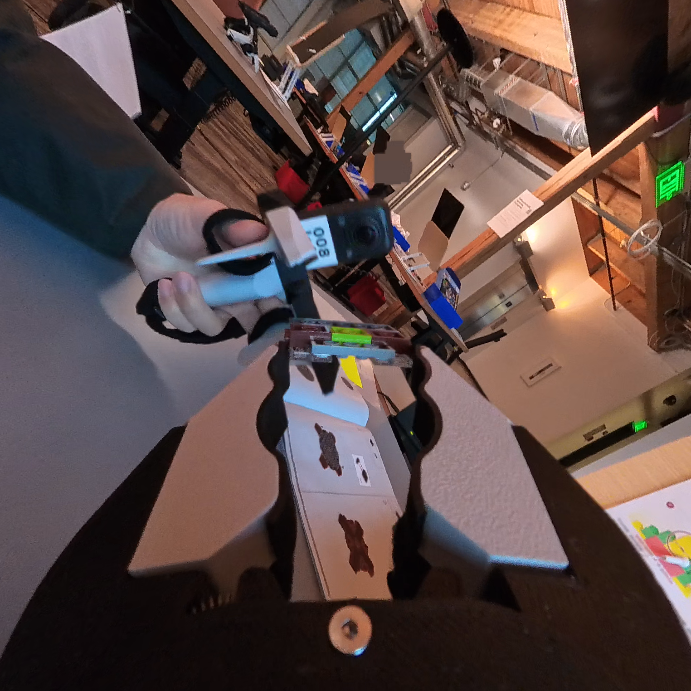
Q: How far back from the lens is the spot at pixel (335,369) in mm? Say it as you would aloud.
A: One hundred ninety-eight millimetres.
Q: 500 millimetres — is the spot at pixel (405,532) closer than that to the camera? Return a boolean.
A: True
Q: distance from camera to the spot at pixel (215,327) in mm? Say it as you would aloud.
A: Two hundred fifty-four millimetres.
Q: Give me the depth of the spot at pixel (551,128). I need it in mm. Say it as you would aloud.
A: Four thousand one hundred one millimetres.
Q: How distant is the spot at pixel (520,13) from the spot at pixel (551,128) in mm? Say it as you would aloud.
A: One thousand eight hundred forty millimetres.
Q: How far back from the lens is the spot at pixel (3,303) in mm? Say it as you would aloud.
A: Two hundred seventeen millimetres.
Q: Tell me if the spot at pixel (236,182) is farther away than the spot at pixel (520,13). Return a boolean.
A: False
